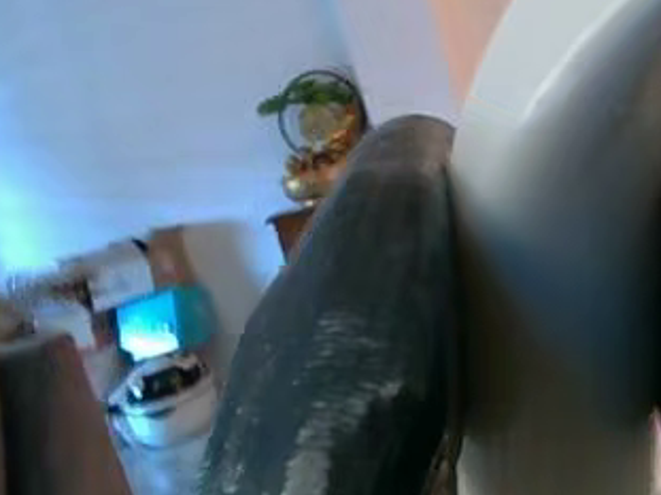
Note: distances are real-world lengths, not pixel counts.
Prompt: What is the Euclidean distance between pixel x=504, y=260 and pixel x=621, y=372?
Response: 1.6 cm

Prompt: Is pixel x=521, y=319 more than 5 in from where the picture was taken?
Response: No

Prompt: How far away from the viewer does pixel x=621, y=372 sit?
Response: 7.6 cm

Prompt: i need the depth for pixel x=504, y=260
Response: 7.2 cm

